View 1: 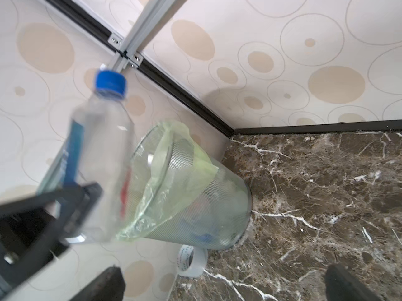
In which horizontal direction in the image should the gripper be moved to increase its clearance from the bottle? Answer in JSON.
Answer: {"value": "right"}
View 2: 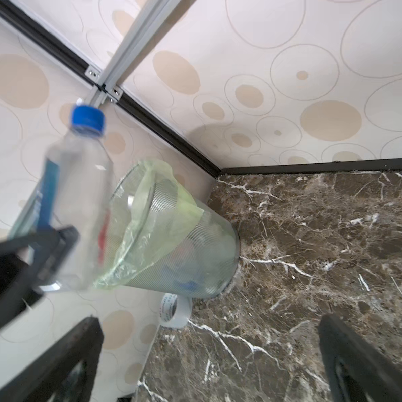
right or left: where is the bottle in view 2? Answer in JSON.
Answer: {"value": "left"}
